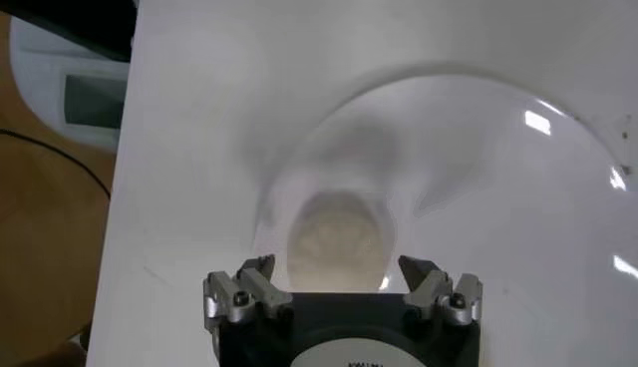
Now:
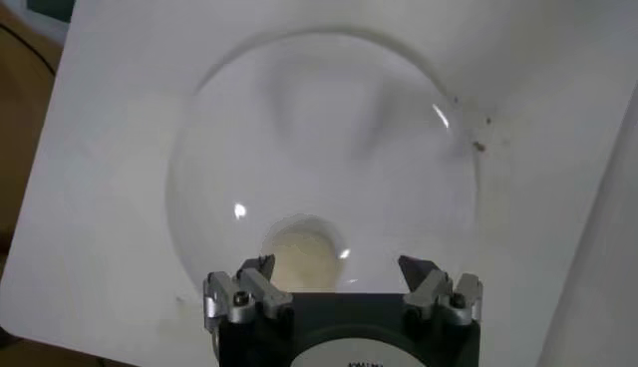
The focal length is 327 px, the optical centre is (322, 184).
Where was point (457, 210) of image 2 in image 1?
[619, 256]
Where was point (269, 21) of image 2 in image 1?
[336, 79]
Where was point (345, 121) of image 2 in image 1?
[450, 173]
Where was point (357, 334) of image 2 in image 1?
on the gripper
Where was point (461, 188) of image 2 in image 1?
[617, 227]
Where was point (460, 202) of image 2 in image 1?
[621, 245]
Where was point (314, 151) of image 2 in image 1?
[420, 216]
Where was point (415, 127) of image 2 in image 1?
[538, 162]
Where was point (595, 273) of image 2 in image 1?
out of view
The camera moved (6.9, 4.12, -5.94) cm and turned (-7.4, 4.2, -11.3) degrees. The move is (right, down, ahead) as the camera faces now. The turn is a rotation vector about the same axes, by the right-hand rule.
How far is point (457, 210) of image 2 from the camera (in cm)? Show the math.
Match in image 1: (619, 256)
Lens distortion: small
Without the rotation = (619, 256) rotated by (7.4, -4.2, 11.3) degrees = (557, 259)
Disparity in x = 557 - 457 = 100 px
Pixels from centre = 557 - 322 = 235 px
Depth = (focal length · move right - pixels from centre · move ahead) / disparity = (327 · 6.9 - 235 · (-5.94)) / 100 = (2256.3 - (-1395.9)) / 100 = 3652.2 / 100 = 36.5 cm
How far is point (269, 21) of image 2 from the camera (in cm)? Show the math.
Match in image 1: (336, 79)
Lens distortion: small
Without the rotation = (336, 79) rotated by (7.4, -4.2, 11.3) degrees = (338, 33)
Disparity in x = 338 - 269 = 69 px
Pixels from centre = 338 - 322 = 16 px
Depth = (focal length · move right - pixels from centre · move ahead) / disparity = (327 · 6.9 - 16 · (-5.94)) / 69 = (2256.3 - (-95.04)) / 69 = 2351.34 / 69 = 34.1 cm
